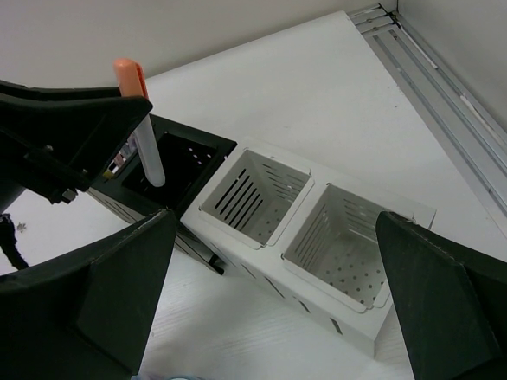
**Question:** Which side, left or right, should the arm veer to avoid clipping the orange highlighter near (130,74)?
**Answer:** Right

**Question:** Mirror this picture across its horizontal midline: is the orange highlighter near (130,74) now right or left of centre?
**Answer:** Left

